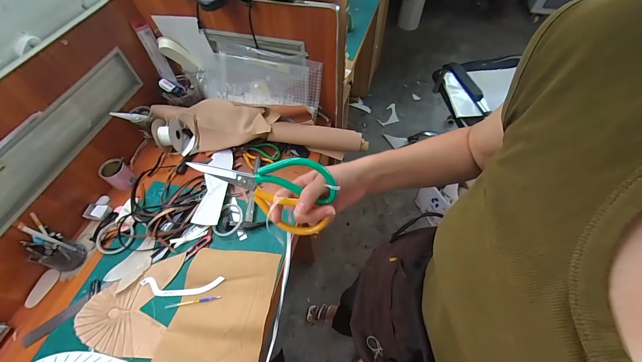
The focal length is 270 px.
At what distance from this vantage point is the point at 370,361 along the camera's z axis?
0.493 meters

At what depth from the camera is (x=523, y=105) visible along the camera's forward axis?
233 millimetres

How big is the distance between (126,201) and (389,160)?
74.3 centimetres

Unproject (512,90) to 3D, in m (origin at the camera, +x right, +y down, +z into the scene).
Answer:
(0.170, -0.081, 0.242)

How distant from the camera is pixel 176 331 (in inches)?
23.02

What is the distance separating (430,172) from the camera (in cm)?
40.4

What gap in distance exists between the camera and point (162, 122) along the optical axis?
81.7 cm

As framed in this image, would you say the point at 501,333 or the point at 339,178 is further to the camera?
the point at 339,178

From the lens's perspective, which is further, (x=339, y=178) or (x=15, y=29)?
(x=15, y=29)

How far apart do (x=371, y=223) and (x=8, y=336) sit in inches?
49.58

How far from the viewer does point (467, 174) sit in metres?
0.413

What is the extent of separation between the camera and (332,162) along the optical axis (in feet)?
2.795

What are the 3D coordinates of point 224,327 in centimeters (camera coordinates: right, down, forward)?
(-20.8, 31.7, 58.8)

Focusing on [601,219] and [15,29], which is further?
[15,29]

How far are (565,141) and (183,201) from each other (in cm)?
75.1

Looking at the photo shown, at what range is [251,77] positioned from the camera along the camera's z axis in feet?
2.642

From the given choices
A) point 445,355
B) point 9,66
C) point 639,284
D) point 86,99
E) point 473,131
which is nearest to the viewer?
point 639,284

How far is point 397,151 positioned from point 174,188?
2.149 ft

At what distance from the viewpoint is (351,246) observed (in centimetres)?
139.8

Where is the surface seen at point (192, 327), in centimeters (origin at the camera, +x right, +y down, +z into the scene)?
(-27.8, 31.7, 59.0)

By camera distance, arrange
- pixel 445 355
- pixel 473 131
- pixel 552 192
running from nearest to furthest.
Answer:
1. pixel 552 192
2. pixel 445 355
3. pixel 473 131

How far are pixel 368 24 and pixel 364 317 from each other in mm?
1346

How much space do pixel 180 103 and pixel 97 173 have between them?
306mm
